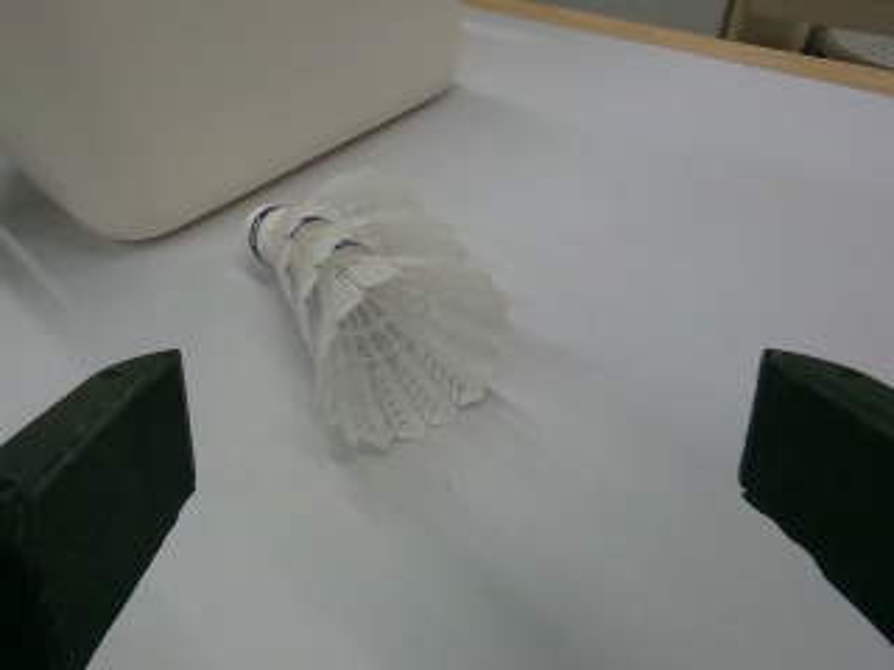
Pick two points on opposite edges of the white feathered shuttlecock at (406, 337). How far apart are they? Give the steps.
Physical size ≈ 9.2 cm
Opposite edges: (333, 180), (446, 423)
Size in pixels = √((446 − 333)² + (423 − 180)²) = 268 px
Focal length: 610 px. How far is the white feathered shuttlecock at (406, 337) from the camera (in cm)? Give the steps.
Distance = focal length × physical size ÷ size in pixels = 610 × 9.2 ÷ 268 = 20.9 cm
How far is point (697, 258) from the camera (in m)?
0.25
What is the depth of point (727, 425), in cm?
18.9
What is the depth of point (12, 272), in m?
0.28
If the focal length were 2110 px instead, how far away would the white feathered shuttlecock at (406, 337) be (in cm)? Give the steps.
Distance = focal length × physical size ÷ size in pixels = 2110 × 9.2 ÷ 268 = 72.4 cm
